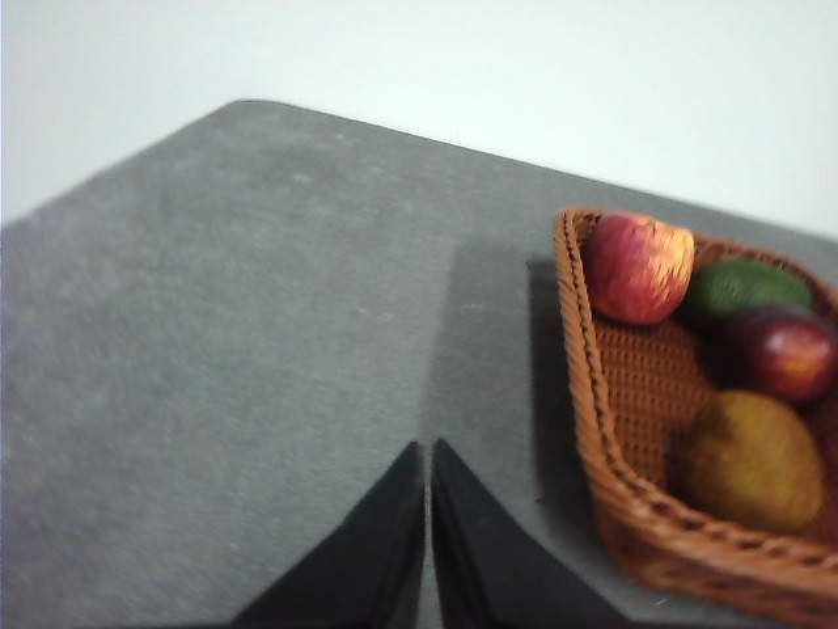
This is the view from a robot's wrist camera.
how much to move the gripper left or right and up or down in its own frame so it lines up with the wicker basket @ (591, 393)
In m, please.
right 0.068, then down 0.048
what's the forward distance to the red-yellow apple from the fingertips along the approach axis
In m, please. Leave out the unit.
0.254
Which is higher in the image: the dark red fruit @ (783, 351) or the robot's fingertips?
The dark red fruit @ (783, 351)
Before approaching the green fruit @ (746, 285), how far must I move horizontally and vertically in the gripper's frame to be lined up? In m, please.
right 0.205, then down 0.046
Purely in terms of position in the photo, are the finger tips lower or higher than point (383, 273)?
Lower
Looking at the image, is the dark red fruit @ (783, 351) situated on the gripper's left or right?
right
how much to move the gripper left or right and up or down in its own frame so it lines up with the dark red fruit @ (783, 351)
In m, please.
right 0.196, then down 0.064
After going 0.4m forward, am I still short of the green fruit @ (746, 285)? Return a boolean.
False
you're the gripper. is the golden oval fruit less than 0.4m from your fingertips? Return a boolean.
True
